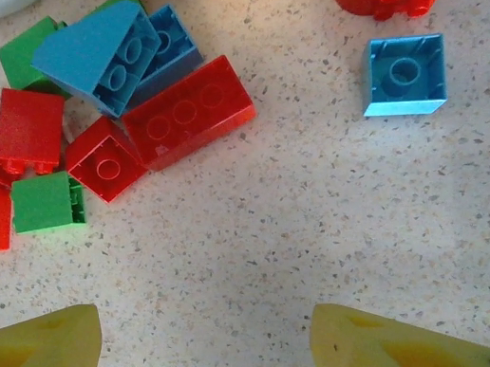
With x set to the green brick at (48,202)'s center column, would img[:, :x] contain the red lego at (200,109)'s center?

no

For an observer opposite the camera and looking at it, does the green brick at (48,202) appear to the right of the blue brick at (403,67)?

yes

One statement says the blue brick at (403,67) is right of the image centre; another says it is left. Which should be accepted, the second or the first?

the first

